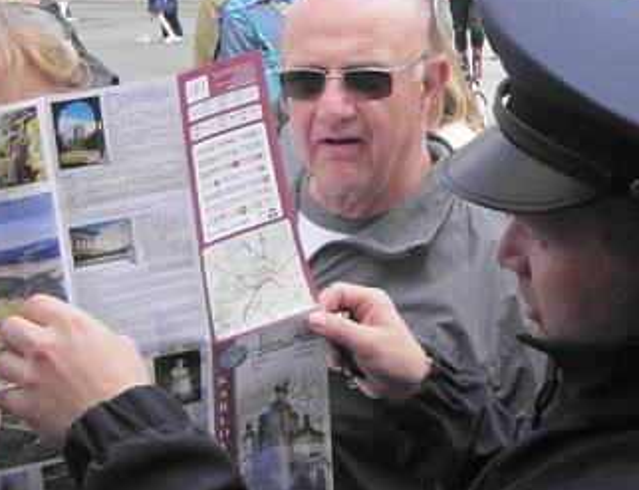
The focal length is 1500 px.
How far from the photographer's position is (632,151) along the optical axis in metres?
1.50

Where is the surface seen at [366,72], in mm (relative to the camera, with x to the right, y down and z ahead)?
(83, -308, 2672)

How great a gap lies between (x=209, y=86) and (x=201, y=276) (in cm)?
22

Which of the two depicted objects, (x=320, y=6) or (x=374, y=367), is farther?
(x=320, y=6)

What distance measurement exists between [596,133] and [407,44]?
123cm

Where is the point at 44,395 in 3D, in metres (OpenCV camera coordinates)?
(-0.29, 0.16, 1.59)

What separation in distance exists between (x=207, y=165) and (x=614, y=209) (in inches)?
18.9

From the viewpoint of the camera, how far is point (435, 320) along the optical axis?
2462mm

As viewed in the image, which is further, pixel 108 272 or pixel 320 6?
pixel 320 6

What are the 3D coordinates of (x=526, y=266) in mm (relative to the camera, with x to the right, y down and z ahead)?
(229, 24, 1660)

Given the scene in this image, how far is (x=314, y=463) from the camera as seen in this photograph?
1.91m

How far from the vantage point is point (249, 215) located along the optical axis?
1787mm

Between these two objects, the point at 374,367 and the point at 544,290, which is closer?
the point at 544,290

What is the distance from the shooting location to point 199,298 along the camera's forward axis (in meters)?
1.76

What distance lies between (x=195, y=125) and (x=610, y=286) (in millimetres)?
512

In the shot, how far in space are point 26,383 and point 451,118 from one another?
7.11 ft

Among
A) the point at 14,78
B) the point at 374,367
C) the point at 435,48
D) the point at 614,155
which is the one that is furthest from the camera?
the point at 435,48

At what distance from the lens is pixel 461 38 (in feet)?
63.4

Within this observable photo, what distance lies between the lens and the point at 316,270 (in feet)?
8.59

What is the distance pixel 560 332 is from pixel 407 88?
1.17 metres

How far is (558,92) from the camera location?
1.52 m

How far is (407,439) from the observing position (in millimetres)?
2102

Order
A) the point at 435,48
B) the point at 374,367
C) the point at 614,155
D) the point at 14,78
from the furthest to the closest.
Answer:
1. the point at 435,48
2. the point at 14,78
3. the point at 374,367
4. the point at 614,155
